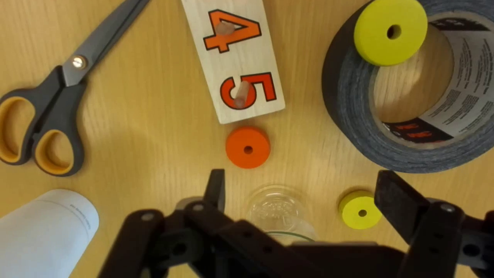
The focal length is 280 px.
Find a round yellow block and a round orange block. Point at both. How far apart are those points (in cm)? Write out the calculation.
Round yellow block: at (390, 33), depth ≈ 15.5 cm
Round orange block: at (247, 140), depth ≈ 22.6 cm
Gap in the image plane ≈ 9.7 cm
Depth gap = 22.6 − 15.5 = 7.1 cm
Straight-line distance = √(gap in the image plane² + depth gap²) = √(9.7² + 7.1²) = 12.0 cm
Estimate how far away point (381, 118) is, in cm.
22.7
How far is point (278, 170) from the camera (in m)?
0.245
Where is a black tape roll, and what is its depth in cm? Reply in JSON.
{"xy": [417, 155], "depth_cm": 18.8}
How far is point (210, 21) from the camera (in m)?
0.195
